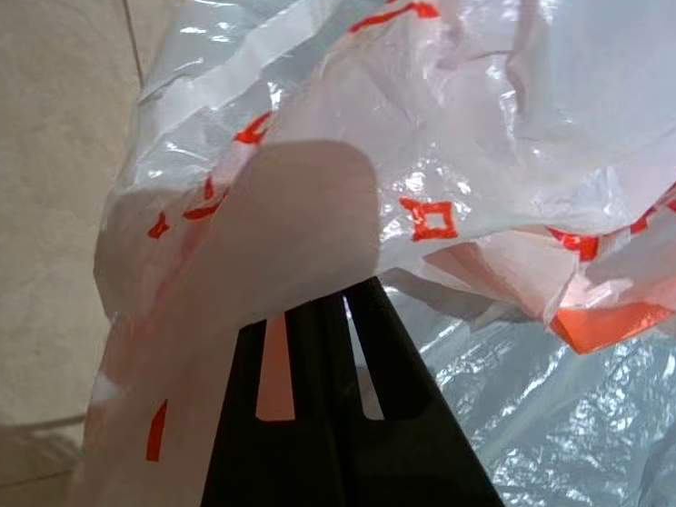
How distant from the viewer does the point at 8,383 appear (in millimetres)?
437

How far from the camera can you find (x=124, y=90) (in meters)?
0.473

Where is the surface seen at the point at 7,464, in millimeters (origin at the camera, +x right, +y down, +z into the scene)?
(-262, 167, 431)

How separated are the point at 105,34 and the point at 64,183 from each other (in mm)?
129

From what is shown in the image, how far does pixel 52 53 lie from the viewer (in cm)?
46.6

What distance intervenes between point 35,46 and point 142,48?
0.089 m

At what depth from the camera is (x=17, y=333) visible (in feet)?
1.450

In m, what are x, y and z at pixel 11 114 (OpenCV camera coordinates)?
(-0.270, -0.116, 0.456)

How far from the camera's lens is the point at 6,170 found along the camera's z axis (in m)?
0.452

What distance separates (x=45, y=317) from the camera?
44.7cm

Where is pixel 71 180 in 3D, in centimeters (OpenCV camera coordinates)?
(-22.0, -6.1, 45.9)

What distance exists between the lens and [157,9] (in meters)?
0.482

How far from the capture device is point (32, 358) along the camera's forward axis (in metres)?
0.442

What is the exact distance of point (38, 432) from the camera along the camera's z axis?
438 millimetres

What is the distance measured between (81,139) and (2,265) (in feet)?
0.399
